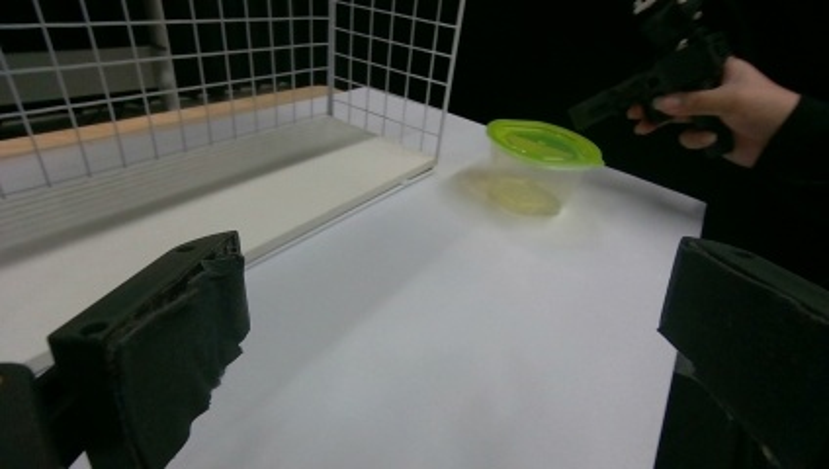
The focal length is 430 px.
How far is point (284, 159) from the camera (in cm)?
39.2
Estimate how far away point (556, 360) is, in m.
0.252
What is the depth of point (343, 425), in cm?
19.9
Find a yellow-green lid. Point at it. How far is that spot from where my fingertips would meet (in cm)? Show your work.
Where the fingertips would meet: at (450, 263), depth ≈ 11.4 cm
Yellow-green lid: at (540, 141), depth ≈ 39.0 cm
Forward = object depth − fingertip depth = 39.0 − 11.4 = 27.6 cm
Right of the fingertips ≈ 10.6 cm
Down from the fingertips ≈ -9.3 cm
Total distance = √(forward² + right² + down²) = √(27.6² + 10.6² + (-9.3)²) = 31.0 cm
